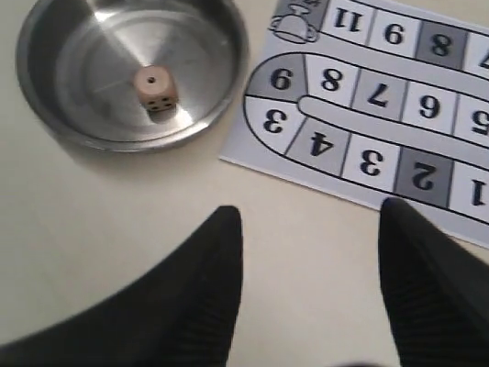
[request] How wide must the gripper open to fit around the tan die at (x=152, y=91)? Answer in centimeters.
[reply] 3.0 cm
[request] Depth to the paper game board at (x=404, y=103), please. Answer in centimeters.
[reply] 41.3 cm
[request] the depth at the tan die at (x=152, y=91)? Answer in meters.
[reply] 0.361 m
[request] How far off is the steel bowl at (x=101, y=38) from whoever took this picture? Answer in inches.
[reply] 16.0 in
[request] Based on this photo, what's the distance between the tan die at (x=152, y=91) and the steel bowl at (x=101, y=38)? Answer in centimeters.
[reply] 9.0 cm
